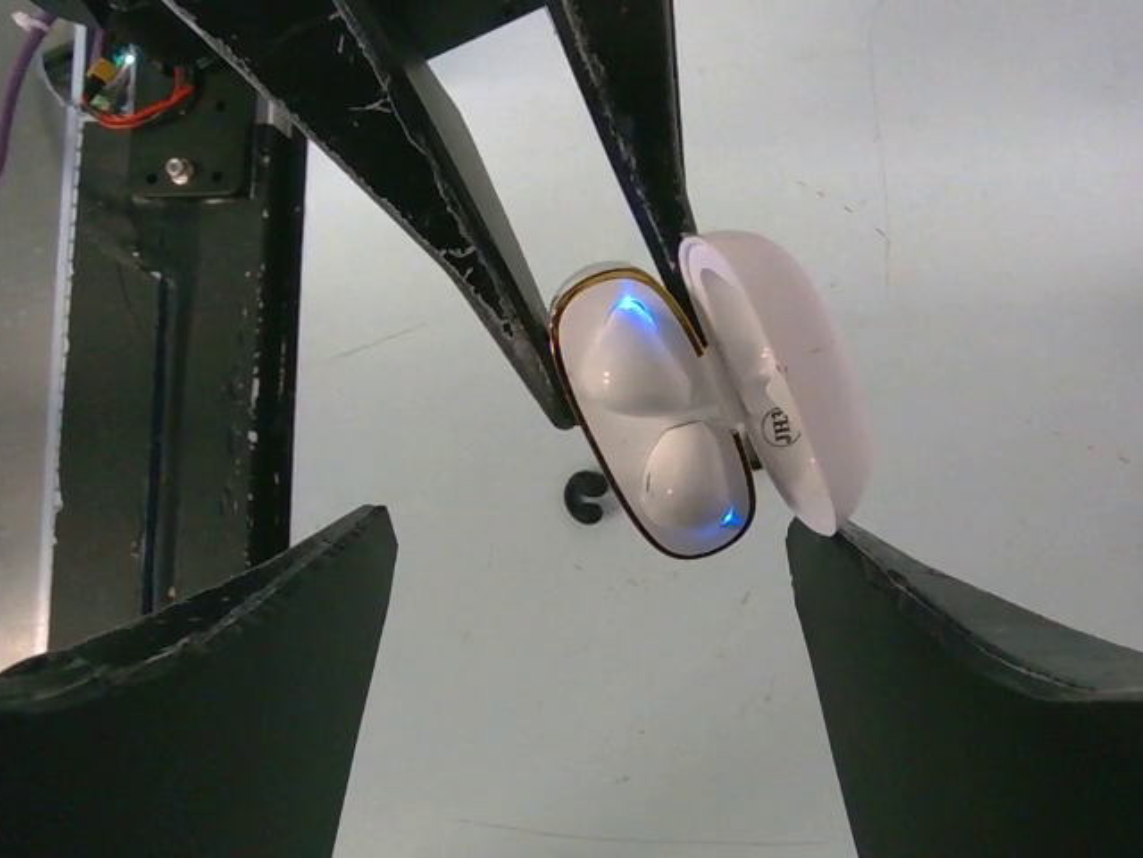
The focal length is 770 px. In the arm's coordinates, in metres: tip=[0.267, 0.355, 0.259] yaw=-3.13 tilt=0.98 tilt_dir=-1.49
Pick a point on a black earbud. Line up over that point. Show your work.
Black earbud: at (584, 490)
Going straight down, the gripper lands at: (646, 508)
Error right in the image ≈ -0.031 m
Error up in the image ≈ 0.009 m
Image right, in the arm's axes = (cos(yaw), sin(yaw)) = (cos(-3.13), sin(-3.13)) = (-1.000, -0.012)
Image up, in the arm's axes = (-sin(yaw), cos(yaw)) = (0.012, -1.000)
Move = error right · image right + error up · image up = -0.031 · (-1.000, -0.012) + 0.009 · (0.012, -1.000) = (0.031, -0.009) m
New position = tip + move = (0.267, 0.355) + (0.031, -0.009) = (0.298, 0.346) m
Length of the move = √(0.031² + (-0.009)²) = 0.032 m
Lined up already (within 0.02 m)? 0.032 ≥ 0.02, so no
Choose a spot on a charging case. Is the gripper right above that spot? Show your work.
Charging case: at (742, 392)
Going straight down, the gripper lands at: (646, 508)
Error right in the image ≈ 0.027 m
Error up in the image ≈ 0.021 m
Image right, in the arm's axes = (cos(yaw), sin(yaw)) = (cos(-3.13), sin(-3.13)) = (-1.000, -0.012)
Image up, in the arm's axes = (-sin(yaw), cos(yaw)) = (0.012, -1.000)
Move = error right · image right + error up · image up = 0.027 · (-1.000, -0.012) + 0.021 · (0.012, -1.000) = (-0.027, -0.021) m
New position = tip + move = (0.267, 0.355) + (-0.027, -0.021) = (0.240, 0.334) m
Length of the move = √((-0.027)² + (-0.021)²) = 0.034 m
Lined up (within 0.02 m)? 0.034 ≥ 0.02, so no
